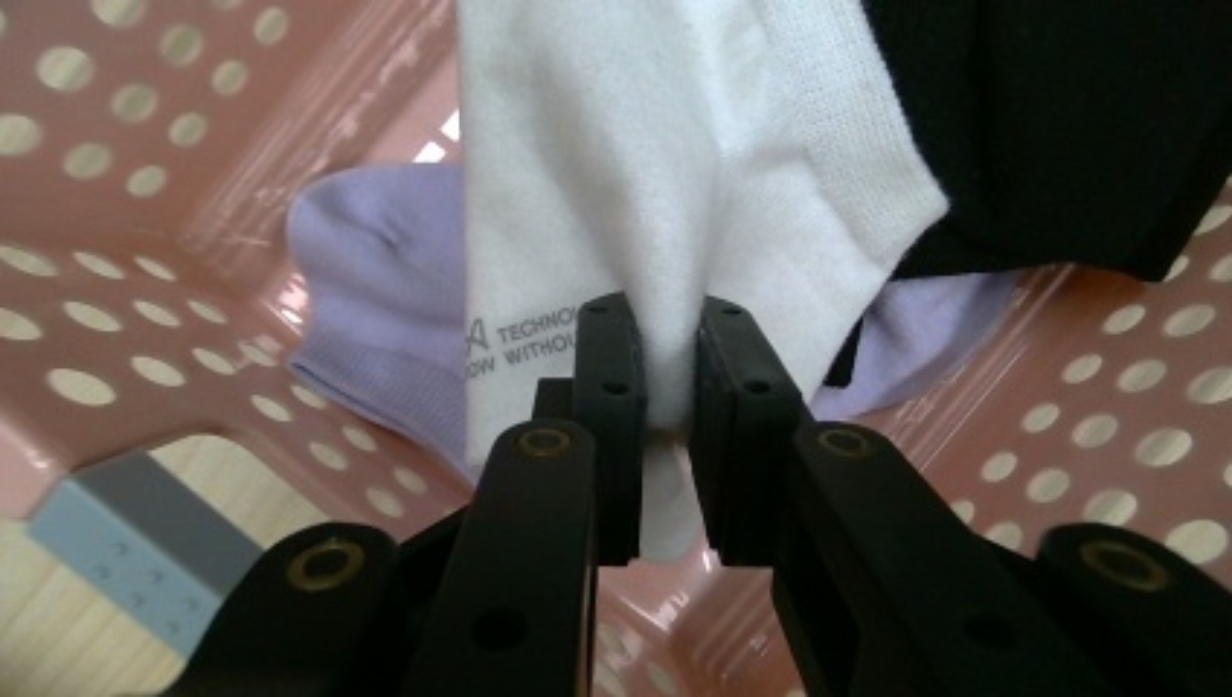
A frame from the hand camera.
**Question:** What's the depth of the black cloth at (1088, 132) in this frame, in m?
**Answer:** 0.139m.

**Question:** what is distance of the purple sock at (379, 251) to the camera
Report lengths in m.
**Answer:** 0.154m.

